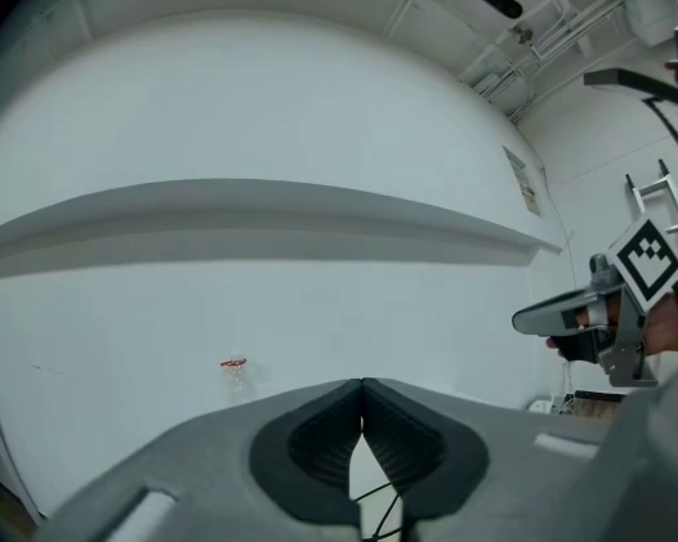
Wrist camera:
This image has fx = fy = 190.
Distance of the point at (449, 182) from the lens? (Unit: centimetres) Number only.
66.0
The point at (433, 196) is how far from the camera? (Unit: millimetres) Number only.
605
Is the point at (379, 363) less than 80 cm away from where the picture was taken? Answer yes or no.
yes
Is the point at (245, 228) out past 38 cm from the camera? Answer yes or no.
yes
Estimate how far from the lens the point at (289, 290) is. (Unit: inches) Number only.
21.8
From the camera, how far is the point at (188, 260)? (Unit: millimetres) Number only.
490
